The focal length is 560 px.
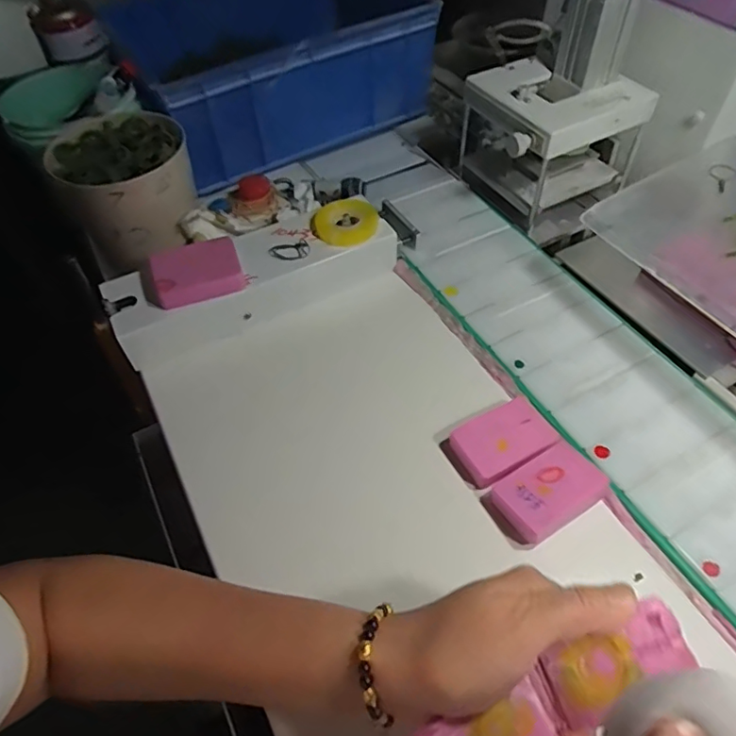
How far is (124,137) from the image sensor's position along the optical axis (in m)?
0.493

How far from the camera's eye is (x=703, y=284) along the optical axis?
1.251ft

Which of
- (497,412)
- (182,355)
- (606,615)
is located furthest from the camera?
(182,355)

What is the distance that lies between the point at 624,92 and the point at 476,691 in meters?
0.514

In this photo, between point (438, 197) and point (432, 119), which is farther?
point (432, 119)

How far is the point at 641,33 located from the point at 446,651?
0.547 metres

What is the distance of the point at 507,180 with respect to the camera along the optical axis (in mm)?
578

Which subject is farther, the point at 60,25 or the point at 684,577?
the point at 60,25

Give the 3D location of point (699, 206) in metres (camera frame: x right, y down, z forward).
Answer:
(0.252, -0.123, 0.423)

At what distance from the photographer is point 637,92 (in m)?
0.514

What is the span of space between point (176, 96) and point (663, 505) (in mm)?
537

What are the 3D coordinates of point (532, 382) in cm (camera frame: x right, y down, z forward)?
(13.1, 1.2, 44.2)

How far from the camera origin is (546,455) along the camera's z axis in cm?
38.8

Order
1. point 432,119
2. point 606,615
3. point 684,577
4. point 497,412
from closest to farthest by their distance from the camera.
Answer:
point 606,615
point 684,577
point 497,412
point 432,119

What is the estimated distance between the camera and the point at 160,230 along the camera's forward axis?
0.492 metres

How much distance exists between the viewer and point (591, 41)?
496 mm

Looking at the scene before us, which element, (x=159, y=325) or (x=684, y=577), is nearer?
(x=684, y=577)

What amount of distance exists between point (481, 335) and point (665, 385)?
0.147 metres

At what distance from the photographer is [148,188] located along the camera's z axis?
453mm

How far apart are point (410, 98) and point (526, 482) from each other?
52.2 cm

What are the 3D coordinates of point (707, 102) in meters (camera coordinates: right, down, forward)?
(0.306, -0.240, 0.502)

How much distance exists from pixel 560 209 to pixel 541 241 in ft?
0.137

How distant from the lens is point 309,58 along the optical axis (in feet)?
1.892
